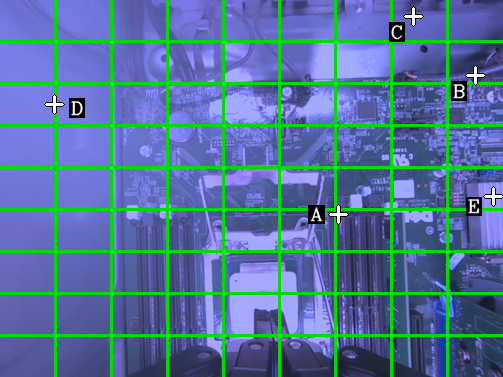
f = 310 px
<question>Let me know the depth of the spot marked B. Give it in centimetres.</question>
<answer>19.9 centimetres.</answer>
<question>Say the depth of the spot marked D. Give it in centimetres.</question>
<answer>14.2 centimetres.</answer>
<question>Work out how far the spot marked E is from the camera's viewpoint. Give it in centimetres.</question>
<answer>19.1 centimetres.</answer>
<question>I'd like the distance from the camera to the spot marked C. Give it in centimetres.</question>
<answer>22.0 centimetres.</answer>
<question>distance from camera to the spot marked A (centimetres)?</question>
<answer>19.5 centimetres.</answer>
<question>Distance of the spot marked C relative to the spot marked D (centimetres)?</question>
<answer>23.7 centimetres.</answer>
